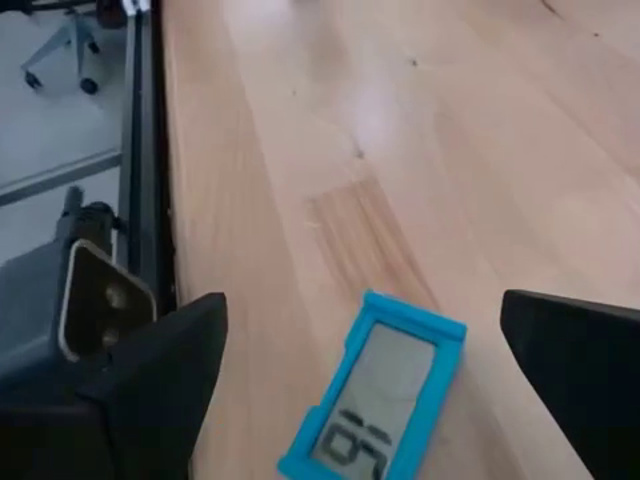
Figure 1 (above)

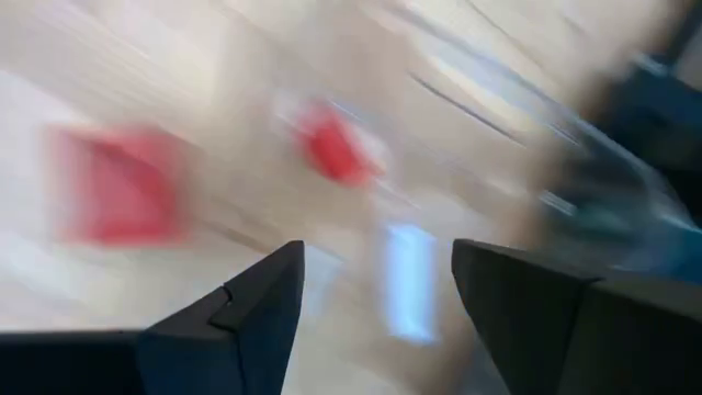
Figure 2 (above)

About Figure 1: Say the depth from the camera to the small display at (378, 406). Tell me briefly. Depth: 12.9 cm.
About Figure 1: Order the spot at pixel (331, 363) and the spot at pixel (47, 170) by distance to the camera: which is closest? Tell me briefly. It looks like the spot at pixel (331, 363) is nearer.
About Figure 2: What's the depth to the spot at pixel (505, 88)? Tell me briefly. Looks like 23.5 cm.
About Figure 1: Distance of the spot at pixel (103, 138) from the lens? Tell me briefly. Roughly 170.2 cm.
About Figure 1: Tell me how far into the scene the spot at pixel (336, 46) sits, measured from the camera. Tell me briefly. Roughly 27.1 cm.
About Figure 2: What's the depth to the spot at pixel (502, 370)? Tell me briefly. The spot at pixel (502, 370) sits about 8.0 cm away.
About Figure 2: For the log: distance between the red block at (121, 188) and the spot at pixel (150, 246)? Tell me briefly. About 4.5 cm apart.
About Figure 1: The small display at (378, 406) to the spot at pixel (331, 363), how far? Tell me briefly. roughly 2.8 cm
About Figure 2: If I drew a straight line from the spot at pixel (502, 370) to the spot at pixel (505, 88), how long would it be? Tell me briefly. 20.3 cm or so.
